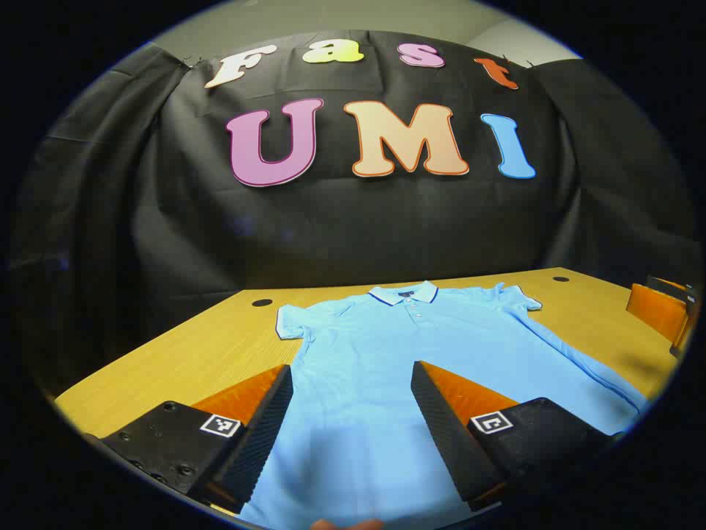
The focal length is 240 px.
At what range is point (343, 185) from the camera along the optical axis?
60.3cm

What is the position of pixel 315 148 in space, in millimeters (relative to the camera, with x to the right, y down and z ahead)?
(-105, -373, 582)

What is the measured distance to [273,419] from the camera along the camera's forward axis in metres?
0.09

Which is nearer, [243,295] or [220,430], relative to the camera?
[220,430]

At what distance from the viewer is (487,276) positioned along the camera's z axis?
2.074ft

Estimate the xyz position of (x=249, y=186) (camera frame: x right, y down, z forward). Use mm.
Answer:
(-301, -262, 607)

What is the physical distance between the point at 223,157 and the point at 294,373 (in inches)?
28.20

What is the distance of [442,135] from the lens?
55.9cm

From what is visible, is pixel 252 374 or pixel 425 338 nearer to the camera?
pixel 252 374

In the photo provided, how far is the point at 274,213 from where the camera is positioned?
624 millimetres

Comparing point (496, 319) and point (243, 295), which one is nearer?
point (496, 319)

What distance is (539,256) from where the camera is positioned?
2.005 feet

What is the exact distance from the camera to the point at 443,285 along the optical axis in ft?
1.95

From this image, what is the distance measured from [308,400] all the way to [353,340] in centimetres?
14.3

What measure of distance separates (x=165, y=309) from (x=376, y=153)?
88.5 centimetres

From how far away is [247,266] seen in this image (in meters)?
0.66

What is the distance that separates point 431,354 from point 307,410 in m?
0.17
